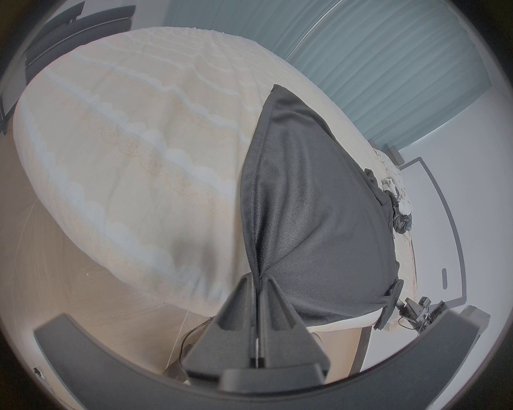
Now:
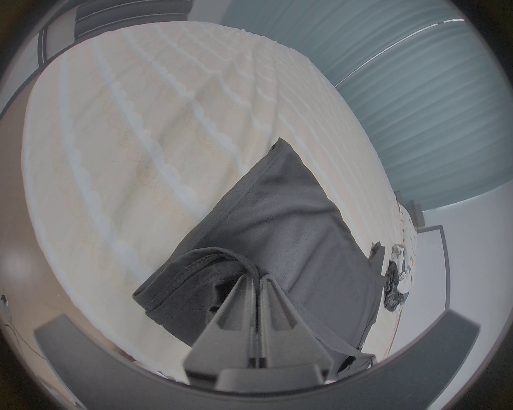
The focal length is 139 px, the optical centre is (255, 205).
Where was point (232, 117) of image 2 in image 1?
[225, 79]
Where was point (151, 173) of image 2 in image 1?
[185, 108]
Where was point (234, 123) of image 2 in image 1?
[228, 82]
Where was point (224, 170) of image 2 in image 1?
[236, 107]
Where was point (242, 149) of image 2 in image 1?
[242, 96]
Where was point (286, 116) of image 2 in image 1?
[260, 80]
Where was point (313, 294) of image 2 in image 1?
[336, 192]
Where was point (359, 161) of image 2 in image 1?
[327, 112]
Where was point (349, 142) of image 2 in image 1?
[313, 98]
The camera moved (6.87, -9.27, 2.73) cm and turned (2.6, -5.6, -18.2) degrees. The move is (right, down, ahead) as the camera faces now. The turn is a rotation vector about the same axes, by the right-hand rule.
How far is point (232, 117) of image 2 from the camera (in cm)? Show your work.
In image 1: (225, 79)
Lens distortion: too large to triangulate
Estimated depth ≈ 17.5 cm
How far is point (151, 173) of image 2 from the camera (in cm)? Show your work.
In image 1: (185, 108)
Lens distortion: too large to triangulate
Estimated depth ≈ 11.1 cm
